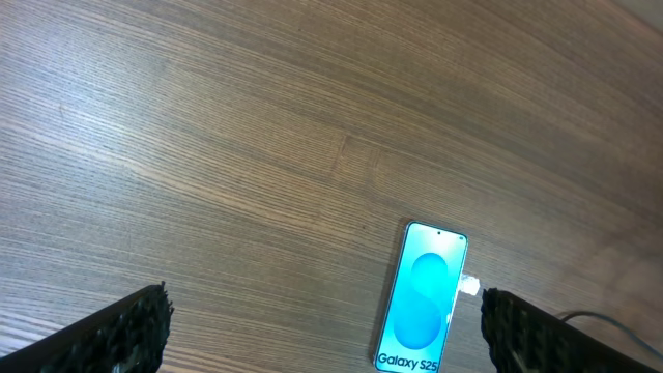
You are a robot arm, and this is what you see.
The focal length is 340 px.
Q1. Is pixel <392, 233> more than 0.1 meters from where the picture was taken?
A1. Yep.

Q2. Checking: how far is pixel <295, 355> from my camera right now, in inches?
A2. 11.9 inches.

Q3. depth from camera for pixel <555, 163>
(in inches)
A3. 15.2 inches.

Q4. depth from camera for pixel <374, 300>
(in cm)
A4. 32.2 centimeters.

